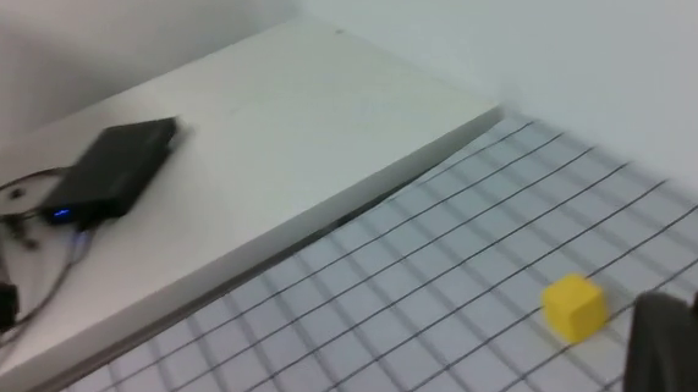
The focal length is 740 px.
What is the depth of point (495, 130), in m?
0.917
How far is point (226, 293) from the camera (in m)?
0.783
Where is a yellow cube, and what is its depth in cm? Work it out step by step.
Pixel: (572, 307)
Edges: (548, 323), (603, 291)
Span in pixels = √((603 - 548)² + (323 - 291)²) = 64 px
True span ≈ 5.3 cm
Depth = focal length · true span / span in pixels = 740 · 5.3 / 64 = 61.3 cm
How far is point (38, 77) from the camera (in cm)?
136.5
